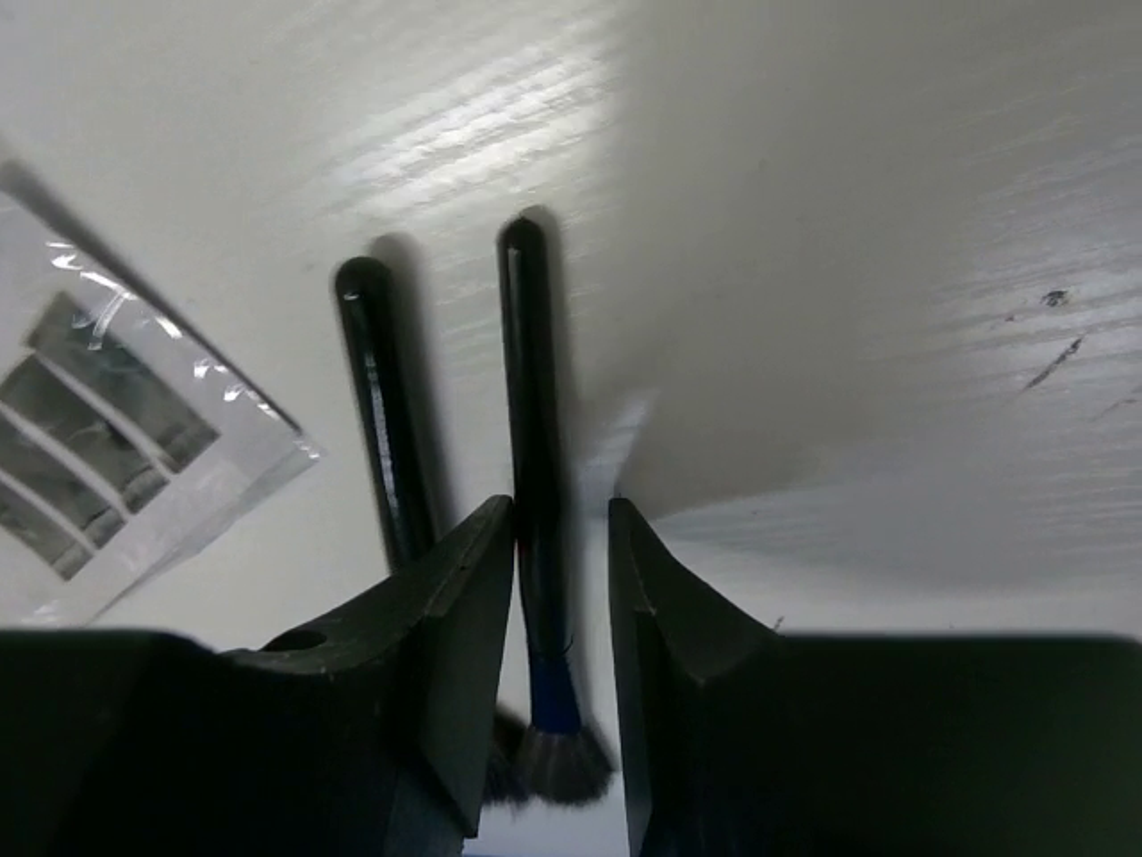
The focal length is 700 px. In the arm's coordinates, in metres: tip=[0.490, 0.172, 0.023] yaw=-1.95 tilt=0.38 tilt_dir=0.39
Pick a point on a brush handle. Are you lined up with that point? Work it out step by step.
Brush handle: at (521, 249)
Spot straight below the gripper: (559, 513)
Error right in the image: about -0.004 m
Error up in the image: about 0.058 m
Image right, in the arm's axes = (cos(yaw), sin(yaw)) = (cos(-1.95), sin(-1.95)) = (-0.370, -0.929)
Image up, in the arm's axes = (-sin(yaw), cos(yaw)) = (0.929, -0.370)
Move = error right * image right + error up * image up = -0.004 * (-0.370, -0.929) + 0.058 * (0.929, -0.370) = (0.055, -0.018) m
Target = tip + move = (0.490, 0.172) + (0.055, -0.018) = (0.545, 0.154) m
Length of the move = sqrt(0.055^2 + (-0.018)^2) = 0.058 m
Lined up (within 0.02 m)? 0.058 >= 0.02, so no
